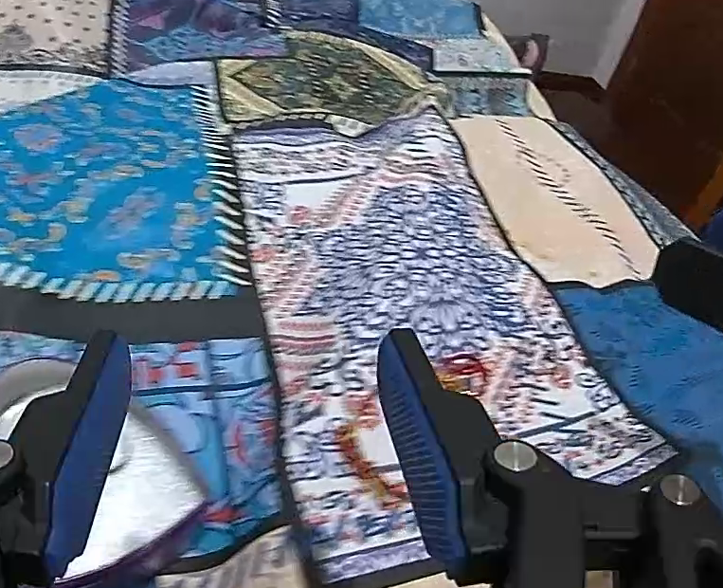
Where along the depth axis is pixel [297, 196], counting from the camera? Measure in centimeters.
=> 37.0
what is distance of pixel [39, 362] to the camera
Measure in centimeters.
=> 20.9
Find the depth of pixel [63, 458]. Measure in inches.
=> 3.0
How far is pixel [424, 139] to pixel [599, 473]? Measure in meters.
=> 0.247
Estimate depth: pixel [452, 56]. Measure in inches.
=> 27.4
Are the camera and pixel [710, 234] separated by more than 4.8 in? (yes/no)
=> yes
